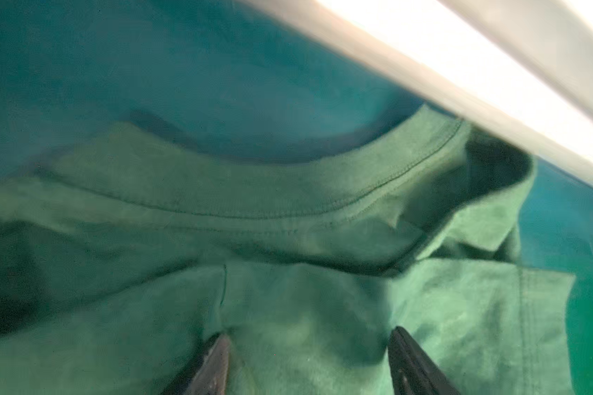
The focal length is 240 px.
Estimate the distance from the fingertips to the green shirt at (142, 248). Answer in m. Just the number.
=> 0.071
